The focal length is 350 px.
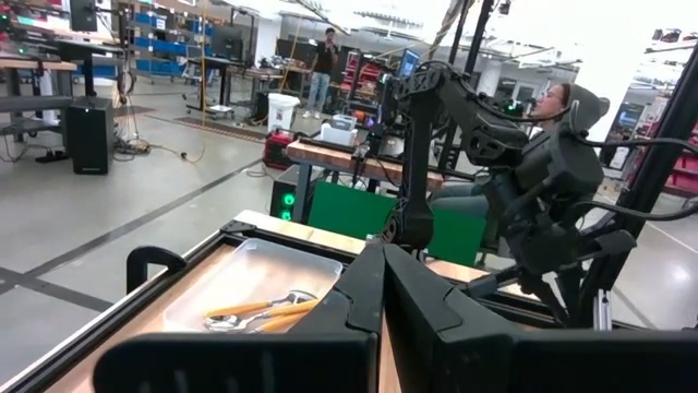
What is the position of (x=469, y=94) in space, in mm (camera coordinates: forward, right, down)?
(556, 187, -165)

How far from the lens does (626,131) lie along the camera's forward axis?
4.784m

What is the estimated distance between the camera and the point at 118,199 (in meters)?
2.737

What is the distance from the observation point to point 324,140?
1.971m

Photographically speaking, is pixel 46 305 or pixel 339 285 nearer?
pixel 339 285

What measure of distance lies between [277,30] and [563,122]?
17.532 feet

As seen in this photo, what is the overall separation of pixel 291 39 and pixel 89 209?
141.90 inches

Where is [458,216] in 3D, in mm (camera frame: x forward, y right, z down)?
(1610, 490, 79)

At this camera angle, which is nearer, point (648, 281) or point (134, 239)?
point (134, 239)

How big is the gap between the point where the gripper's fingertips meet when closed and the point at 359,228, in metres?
1.573

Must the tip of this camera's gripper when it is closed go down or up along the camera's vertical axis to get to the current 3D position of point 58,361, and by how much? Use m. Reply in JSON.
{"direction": "down", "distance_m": 0.172}

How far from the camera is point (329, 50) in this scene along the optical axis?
4.821 m

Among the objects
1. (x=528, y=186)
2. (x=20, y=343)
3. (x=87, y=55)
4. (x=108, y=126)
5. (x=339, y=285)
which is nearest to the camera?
(x=339, y=285)

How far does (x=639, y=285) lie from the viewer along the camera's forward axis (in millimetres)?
2970

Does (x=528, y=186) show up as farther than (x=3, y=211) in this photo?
No

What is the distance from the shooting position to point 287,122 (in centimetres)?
485.7

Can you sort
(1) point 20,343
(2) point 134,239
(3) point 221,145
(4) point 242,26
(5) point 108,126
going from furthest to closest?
(4) point 242,26 > (3) point 221,145 > (5) point 108,126 > (2) point 134,239 > (1) point 20,343

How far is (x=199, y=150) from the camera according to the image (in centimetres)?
418.2

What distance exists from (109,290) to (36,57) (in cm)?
257.8

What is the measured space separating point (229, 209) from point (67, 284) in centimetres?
127.5

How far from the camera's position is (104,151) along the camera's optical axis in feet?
9.976

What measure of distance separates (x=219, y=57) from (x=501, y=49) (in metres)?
3.888

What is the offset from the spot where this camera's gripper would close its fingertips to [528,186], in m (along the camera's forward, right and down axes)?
(0.307, 0.200, -0.035)

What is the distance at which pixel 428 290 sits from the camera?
7.3 centimetres

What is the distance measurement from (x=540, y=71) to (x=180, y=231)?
4.667 m

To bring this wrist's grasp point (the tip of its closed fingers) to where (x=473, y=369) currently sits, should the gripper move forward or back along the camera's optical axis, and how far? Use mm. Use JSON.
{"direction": "back", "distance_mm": 63}

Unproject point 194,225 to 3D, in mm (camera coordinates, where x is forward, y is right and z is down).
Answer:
(2573, -1145, 191)
